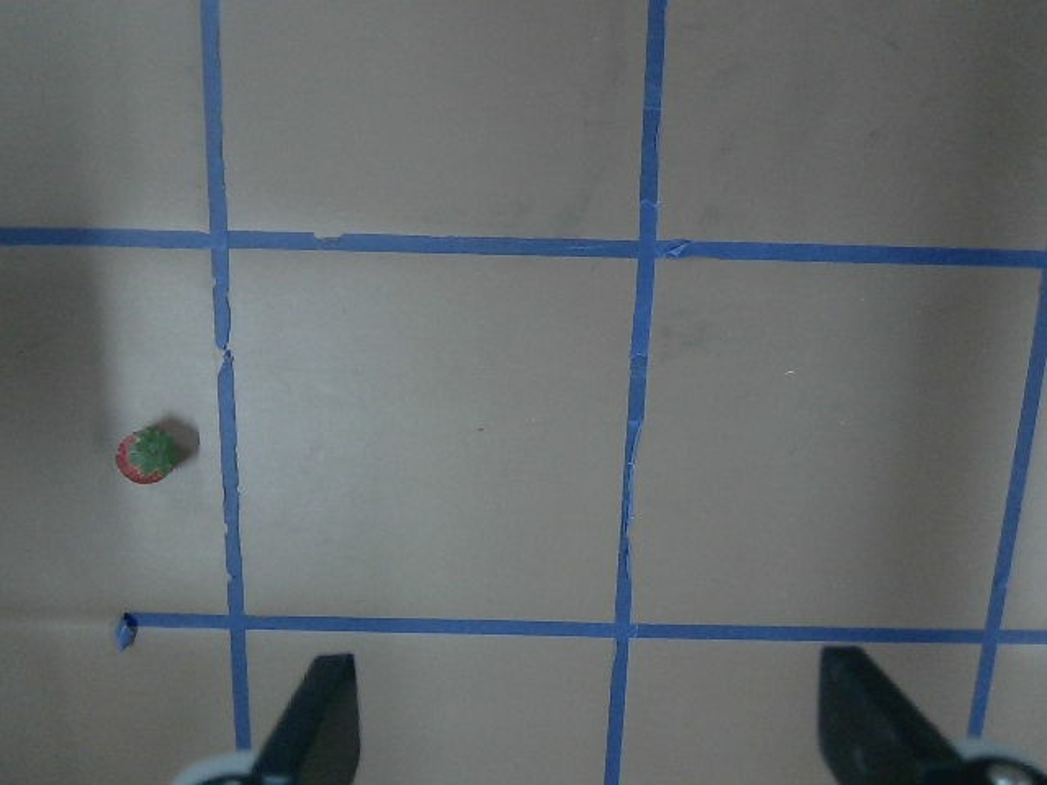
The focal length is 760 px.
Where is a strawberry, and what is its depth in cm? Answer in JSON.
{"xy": [148, 457], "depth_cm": 42.8}
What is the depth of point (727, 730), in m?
0.50
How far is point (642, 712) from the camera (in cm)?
49.5
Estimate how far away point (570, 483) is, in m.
0.46
